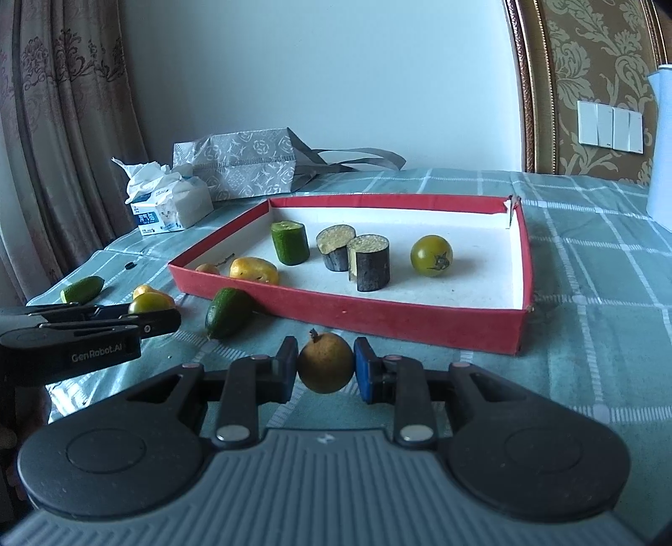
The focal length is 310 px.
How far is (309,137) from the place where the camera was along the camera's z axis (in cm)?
79.0

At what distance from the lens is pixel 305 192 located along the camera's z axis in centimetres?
51.0

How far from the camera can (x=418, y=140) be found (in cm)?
67.7

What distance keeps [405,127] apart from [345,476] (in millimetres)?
754

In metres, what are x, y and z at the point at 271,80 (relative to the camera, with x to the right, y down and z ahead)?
(-0.145, -0.511, 0.741)

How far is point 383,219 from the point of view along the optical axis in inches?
14.03

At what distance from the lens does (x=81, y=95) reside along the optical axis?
0.687 metres

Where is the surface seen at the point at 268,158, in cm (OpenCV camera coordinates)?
(-9.9, -19.4, 53.1)

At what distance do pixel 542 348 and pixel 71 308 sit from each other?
339 millimetres

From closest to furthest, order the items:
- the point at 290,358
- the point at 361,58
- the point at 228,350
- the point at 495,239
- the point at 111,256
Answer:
1. the point at 290,358
2. the point at 228,350
3. the point at 495,239
4. the point at 111,256
5. the point at 361,58

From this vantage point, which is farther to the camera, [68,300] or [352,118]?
[352,118]

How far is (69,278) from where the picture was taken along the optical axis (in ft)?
1.451

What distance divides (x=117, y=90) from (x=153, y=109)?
0.663ft

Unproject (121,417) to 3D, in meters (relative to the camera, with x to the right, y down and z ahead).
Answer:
(-0.045, 0.034, 0.054)

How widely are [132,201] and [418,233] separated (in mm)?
508

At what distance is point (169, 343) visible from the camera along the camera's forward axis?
23.7cm

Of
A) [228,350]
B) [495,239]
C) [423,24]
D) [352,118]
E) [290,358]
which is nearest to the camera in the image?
[290,358]

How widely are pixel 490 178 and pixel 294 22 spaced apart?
2.054 feet

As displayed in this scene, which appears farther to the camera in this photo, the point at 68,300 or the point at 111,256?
the point at 111,256

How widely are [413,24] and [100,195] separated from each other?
1.065 m

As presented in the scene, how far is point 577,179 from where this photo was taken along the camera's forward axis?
39.5 centimetres

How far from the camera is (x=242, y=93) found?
0.794 m

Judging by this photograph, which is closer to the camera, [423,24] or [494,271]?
[494,271]
